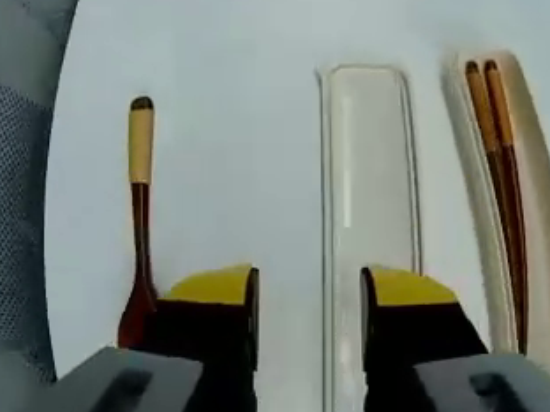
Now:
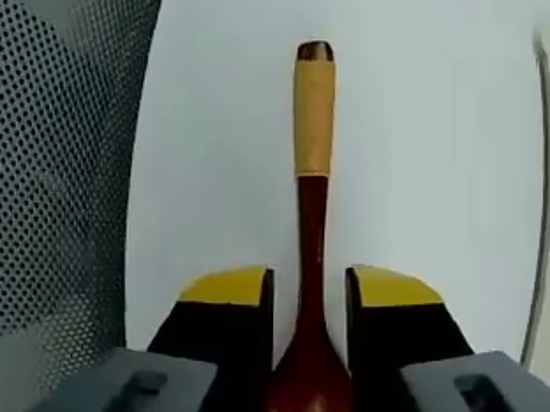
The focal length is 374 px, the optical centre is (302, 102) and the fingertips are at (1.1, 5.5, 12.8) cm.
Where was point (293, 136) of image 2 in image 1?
[128, 161]
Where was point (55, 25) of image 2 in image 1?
[7, 88]
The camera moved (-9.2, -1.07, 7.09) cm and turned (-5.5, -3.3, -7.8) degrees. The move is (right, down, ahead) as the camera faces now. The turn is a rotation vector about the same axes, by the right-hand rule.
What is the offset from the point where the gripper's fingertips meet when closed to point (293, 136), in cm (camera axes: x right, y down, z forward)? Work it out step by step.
Match in image 1: (128, 161)
Lens distortion: too large to triangulate
Depth: about 14.2 cm
Right of the camera = (x - centre x) * depth / focal length = (293 - 302) * 14.2 / 374 = -0.3 cm
Down from the camera = (y - centre y) * depth / focal length = (136 - 102) * 14.2 / 374 = 1.3 cm
From the fingertips = (right, down, depth) - fingertips = (-0.3, 1.3, 14.2) - (1.1, 5.5, 12.8) = (-1.4, -4.2, 1.4) cm
Between the fingers? no
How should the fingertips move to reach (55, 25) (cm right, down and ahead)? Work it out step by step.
Match in image 1: (7, 88)
Lens distortion: too large to triangulate
Depth: about 13.7 cm
Right of the camera: about -11.0 cm
Down from the camera: about -3.4 cm
From the fingertips = (right, down, depth) - fingertips = (-11.0, -3.4, 13.7) - (1.1, 5.5, 12.8) = (-12.1, -8.9, 0.9) cm
Between the fingers? no
